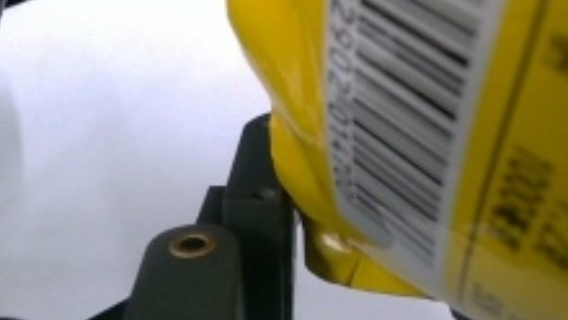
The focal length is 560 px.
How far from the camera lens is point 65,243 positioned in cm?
25.4

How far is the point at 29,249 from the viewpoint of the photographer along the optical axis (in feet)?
0.843

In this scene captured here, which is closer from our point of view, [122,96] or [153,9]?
[122,96]

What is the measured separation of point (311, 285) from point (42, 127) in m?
0.180

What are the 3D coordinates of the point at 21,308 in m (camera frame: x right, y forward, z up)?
(-0.106, 0.238, -0.060)

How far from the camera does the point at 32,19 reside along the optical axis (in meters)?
0.382

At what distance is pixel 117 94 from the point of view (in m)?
0.314

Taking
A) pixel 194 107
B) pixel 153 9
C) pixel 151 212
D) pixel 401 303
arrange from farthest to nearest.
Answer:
pixel 153 9
pixel 194 107
pixel 151 212
pixel 401 303

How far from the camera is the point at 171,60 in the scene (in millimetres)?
323

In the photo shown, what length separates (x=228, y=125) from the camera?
11.02 inches

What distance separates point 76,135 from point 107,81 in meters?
0.040

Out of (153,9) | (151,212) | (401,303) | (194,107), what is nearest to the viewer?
(401,303)

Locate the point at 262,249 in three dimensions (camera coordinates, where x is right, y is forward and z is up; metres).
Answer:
(-0.003, 0.085, -0.013)

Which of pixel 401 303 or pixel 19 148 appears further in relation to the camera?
pixel 19 148

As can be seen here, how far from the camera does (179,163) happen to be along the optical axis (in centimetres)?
27.0

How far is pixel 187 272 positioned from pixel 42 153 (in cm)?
25.0

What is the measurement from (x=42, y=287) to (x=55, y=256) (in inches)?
0.57

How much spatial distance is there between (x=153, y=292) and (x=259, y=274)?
0.069ft

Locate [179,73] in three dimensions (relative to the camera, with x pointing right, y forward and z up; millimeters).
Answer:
(-58, 314, 48)

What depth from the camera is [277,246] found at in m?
0.085

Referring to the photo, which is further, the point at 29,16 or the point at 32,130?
the point at 29,16

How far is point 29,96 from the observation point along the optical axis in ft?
1.077

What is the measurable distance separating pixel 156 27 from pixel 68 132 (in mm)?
89
